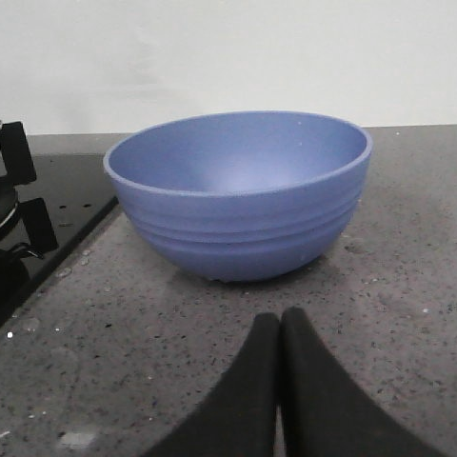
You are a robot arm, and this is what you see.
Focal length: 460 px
- State the lateral offset of the lighter blue bowl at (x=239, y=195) with respect to the gripper tips.
- Left by 1.8 cm.
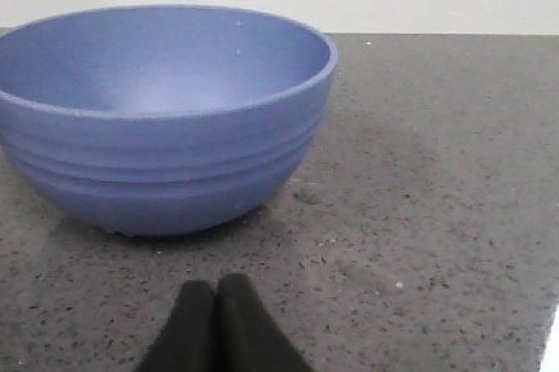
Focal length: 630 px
- State the lateral offset of the lighter blue bowl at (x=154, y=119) with respect to the gripper tips.
- Left by 2.0 cm.
